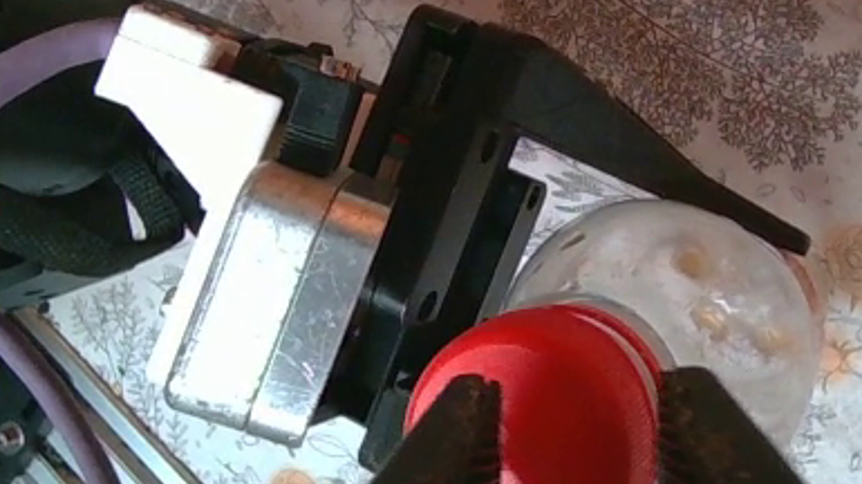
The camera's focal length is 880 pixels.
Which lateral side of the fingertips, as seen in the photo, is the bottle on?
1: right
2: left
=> 1
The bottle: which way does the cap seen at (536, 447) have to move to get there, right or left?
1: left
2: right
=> 2
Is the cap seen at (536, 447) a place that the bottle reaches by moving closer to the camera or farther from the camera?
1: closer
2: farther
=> 1
